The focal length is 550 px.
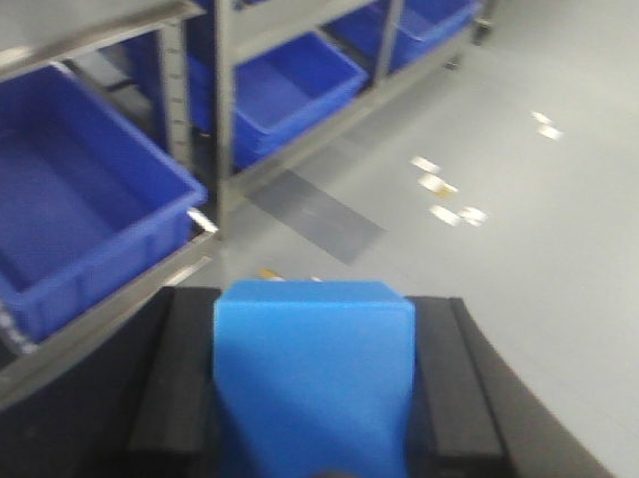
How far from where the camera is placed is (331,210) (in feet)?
5.188

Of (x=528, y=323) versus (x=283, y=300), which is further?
(x=528, y=323)

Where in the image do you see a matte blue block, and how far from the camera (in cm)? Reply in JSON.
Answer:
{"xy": [315, 394], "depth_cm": 9.8}

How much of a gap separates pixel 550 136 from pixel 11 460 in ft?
6.953

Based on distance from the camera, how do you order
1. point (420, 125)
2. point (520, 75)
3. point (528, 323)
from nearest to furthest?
point (528, 323), point (420, 125), point (520, 75)

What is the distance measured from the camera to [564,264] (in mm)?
1521

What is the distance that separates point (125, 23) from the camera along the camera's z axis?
2.393 feet

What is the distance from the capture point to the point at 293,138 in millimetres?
1427

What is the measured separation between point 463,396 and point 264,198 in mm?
1489

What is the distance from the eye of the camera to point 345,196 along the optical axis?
1.620m

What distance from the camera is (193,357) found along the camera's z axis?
0.091 meters

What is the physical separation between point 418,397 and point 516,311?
136.4 cm

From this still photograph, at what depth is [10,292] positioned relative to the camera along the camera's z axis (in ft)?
2.700

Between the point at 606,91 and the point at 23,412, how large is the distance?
242.7 cm

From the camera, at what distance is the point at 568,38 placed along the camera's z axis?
2.508m

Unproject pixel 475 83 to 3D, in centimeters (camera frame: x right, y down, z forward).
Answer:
(58.2, -58.3, 209.4)

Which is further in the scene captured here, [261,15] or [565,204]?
[565,204]

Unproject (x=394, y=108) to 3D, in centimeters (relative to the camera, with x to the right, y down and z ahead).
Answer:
(25.9, -45.3, 192.0)
